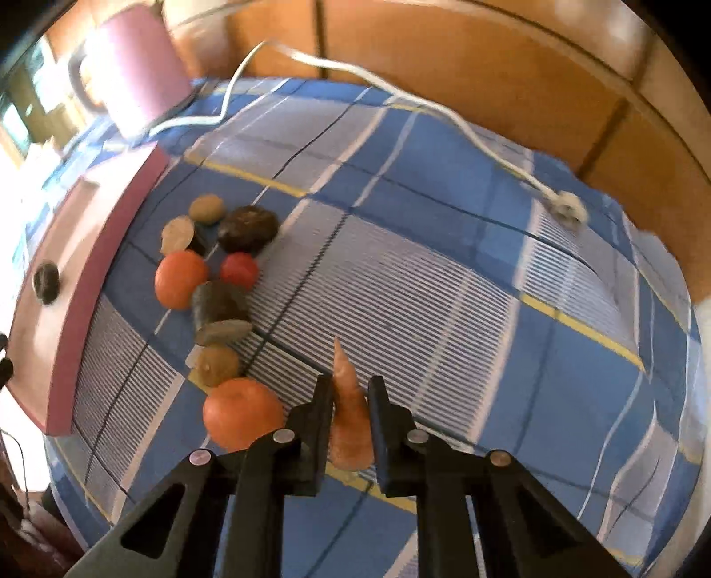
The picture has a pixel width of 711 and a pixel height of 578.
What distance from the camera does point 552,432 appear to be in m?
0.131

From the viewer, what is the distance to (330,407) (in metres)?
0.102

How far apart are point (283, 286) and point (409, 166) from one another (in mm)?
148

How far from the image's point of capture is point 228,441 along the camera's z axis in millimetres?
108

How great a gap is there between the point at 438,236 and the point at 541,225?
85 millimetres

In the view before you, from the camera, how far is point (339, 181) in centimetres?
20.3

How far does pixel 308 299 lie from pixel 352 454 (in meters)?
0.094

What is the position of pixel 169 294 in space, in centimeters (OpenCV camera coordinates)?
(-10.8, -1.0, 13.9)

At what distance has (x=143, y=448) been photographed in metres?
0.123

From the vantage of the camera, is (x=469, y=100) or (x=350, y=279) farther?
(x=469, y=100)

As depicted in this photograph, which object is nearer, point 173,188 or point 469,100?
point 173,188

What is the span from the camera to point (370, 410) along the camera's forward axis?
0.318 ft

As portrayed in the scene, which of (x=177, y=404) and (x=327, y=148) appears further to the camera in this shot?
(x=327, y=148)

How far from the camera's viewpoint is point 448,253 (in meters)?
0.178

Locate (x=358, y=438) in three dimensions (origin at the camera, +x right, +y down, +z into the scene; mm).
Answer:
(4, 56, 111)

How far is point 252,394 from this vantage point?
11.5cm

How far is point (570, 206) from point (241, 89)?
1.447 ft

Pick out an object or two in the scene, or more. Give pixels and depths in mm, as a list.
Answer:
- carrot (349,405): 118 mm
- small yellowish fruit (207,208): 174 mm
- dark cut chunk (220,311): 131 mm
- dark round fruit (248,227): 160 mm
- red tomato (240,269): 153 mm
